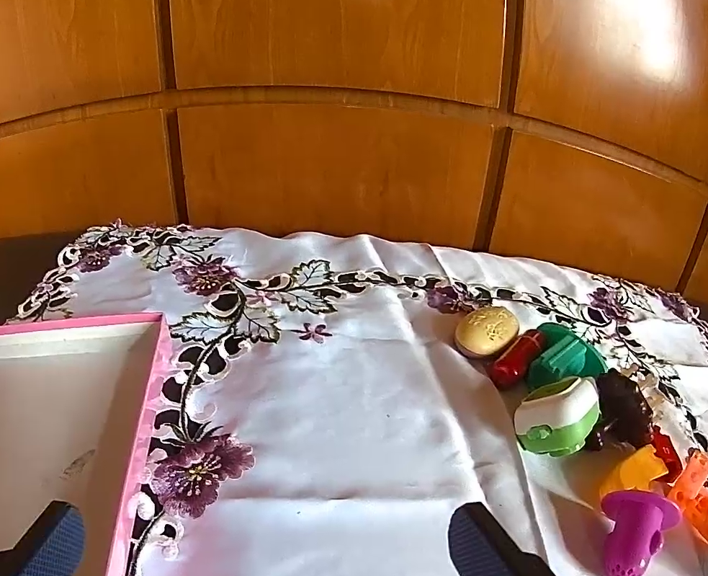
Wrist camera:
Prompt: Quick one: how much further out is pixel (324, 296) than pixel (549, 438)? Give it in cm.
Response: 13.9 centimeters

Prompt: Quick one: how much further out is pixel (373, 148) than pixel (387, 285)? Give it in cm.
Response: 8.8 centimeters

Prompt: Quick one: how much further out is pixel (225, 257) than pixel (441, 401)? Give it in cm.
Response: 13.7 centimeters

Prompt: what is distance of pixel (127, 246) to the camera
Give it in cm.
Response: 43.2 centimeters

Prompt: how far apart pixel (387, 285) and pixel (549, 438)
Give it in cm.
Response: 21.2 centimeters

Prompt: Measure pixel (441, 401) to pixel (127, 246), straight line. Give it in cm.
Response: 35.5 centimeters

